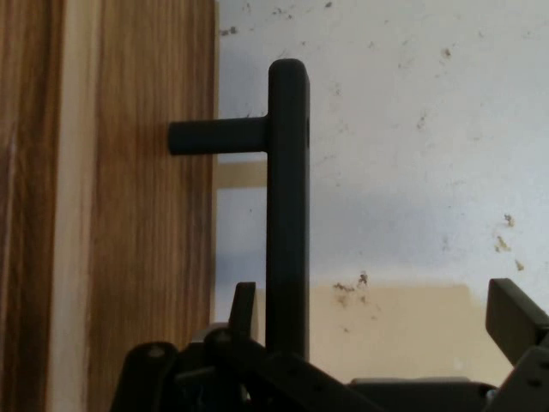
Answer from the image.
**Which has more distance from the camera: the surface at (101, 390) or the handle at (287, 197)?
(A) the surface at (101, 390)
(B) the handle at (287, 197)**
(B) the handle at (287, 197)

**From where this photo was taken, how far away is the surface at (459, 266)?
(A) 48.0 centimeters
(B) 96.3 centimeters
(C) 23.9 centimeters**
(C) 23.9 centimeters

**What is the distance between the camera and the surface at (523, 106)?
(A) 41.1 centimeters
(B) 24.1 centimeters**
(B) 24.1 centimeters

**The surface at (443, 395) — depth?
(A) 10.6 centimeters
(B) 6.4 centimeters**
(A) 10.6 centimeters

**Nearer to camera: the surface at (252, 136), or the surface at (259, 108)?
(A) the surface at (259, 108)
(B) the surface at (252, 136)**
(B) the surface at (252, 136)

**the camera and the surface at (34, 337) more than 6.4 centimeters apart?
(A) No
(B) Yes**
(B) Yes

